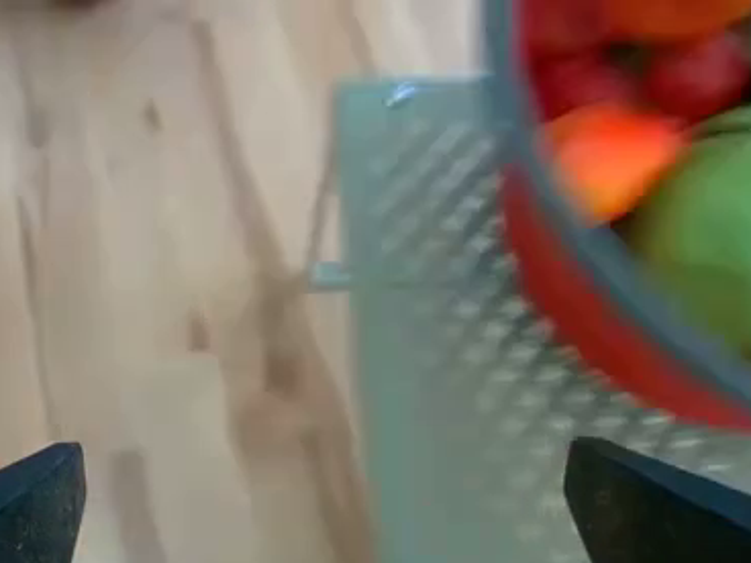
Query: Which way should the camera turn, right or left, for the red fruit at [698, 74] to still be visible after whatever is at the centre of the current view has left the frame?
Result: right
Query: If the left side of the image is trimmed away right up to the gripper, is the red fruit at [698, 74] removed?
Result: no
